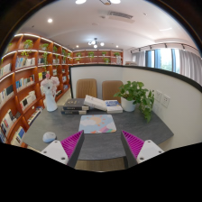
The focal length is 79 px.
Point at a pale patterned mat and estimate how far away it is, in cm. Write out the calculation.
Position in the image: (97, 123)
Opposite edges: (79, 123), (114, 123)
Size in pixels = 114 - 79 = 35 px
Physical size: about 26.1 cm
Distance = focal length * physical size / size in pixels = 79 * 26.1 / 35 = 58.9 cm
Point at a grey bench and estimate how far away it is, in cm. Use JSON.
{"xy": [54, 126], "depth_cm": 50.2}
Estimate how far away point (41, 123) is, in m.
0.501
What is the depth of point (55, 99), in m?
2.504
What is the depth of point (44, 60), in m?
1.639
